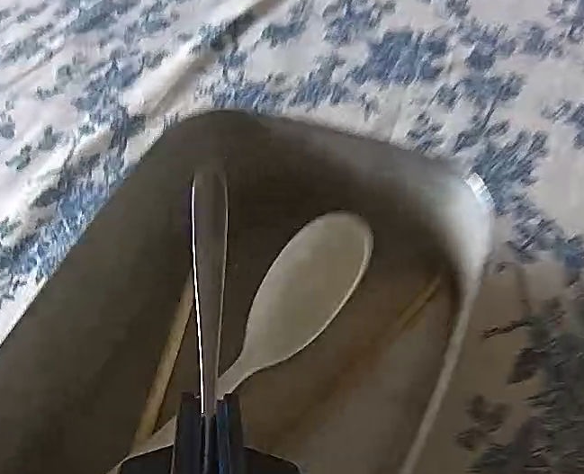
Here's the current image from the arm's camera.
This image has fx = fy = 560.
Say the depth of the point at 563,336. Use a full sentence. From the lens, the point at 563,336 is about 199 mm away.
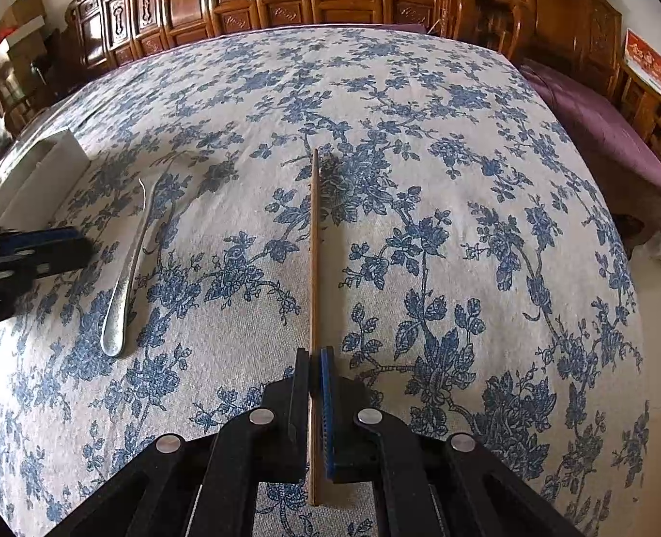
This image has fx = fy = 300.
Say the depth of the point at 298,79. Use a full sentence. From the lens, the point at 298,79 is about 284 mm away.
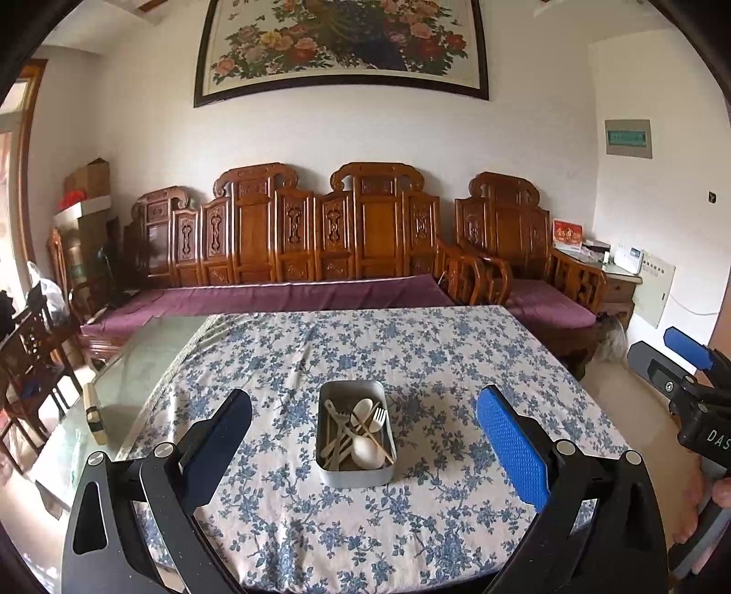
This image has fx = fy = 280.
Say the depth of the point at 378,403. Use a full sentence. From the lens, the point at 378,403 is about 547 mm away.
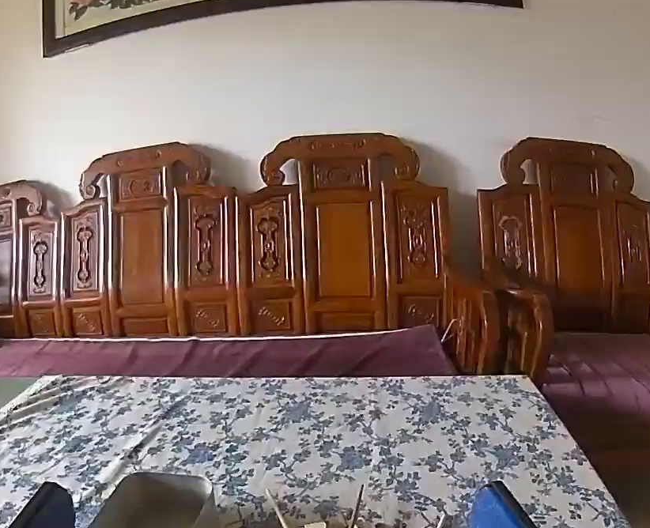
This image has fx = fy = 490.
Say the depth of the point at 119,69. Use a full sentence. From the lens, the point at 119,69 is about 1653 mm away.
